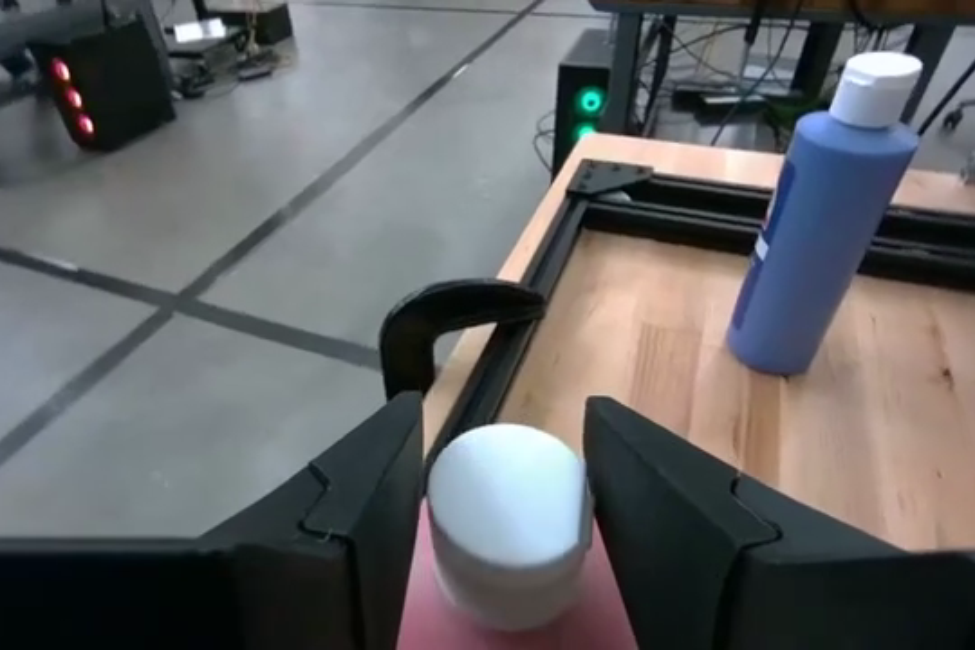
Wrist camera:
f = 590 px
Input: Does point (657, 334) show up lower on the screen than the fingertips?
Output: No.
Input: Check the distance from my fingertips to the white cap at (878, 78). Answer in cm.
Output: Distance is 25.3 cm.
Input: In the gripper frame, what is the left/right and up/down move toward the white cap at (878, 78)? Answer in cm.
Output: Go 17.1 cm right and 7.2 cm up.
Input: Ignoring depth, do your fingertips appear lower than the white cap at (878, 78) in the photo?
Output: Yes.
